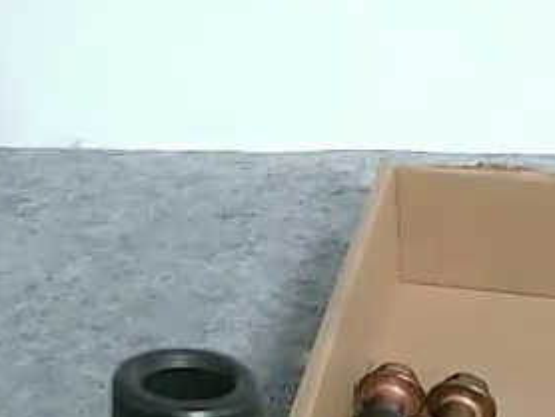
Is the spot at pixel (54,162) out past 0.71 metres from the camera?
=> Nope
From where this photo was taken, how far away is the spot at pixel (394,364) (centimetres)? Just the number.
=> 28.3
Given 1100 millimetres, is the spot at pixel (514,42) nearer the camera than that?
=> Yep
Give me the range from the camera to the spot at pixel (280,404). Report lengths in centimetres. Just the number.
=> 29.7
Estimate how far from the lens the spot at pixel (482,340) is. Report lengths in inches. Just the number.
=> 12.7
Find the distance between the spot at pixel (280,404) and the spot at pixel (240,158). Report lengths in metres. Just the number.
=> 0.190
